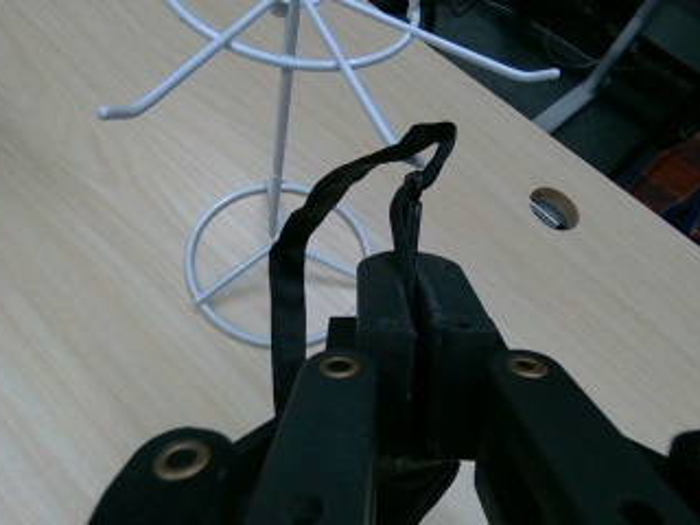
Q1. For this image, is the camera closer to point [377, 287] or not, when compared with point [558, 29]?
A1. yes

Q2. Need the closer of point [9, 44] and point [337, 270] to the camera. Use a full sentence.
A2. Of point [9, 44] and point [337, 270], the lower depth value goes to point [337, 270].

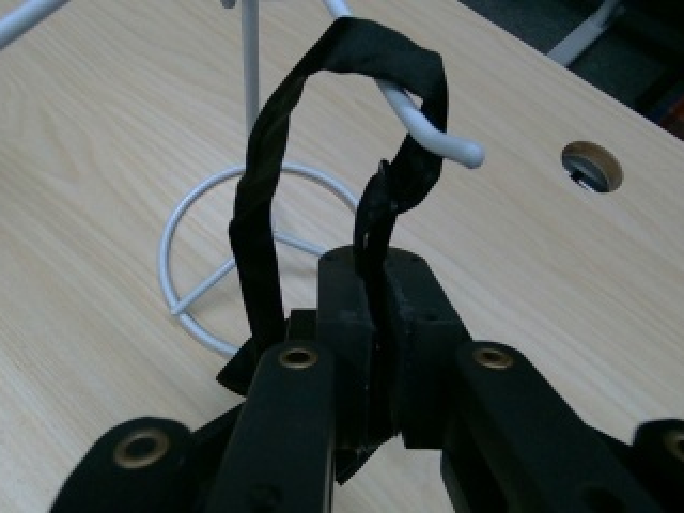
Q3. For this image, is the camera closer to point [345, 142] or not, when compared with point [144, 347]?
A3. no

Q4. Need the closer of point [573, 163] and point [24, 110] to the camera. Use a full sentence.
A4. Of point [573, 163] and point [24, 110], the lower depth value goes to point [24, 110].

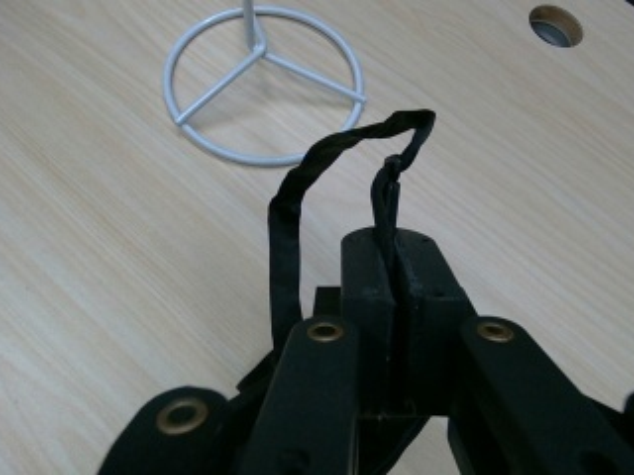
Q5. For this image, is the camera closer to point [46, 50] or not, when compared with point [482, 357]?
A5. no

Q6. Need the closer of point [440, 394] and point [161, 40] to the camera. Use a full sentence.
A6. Of point [440, 394] and point [161, 40], the lower depth value goes to point [440, 394].

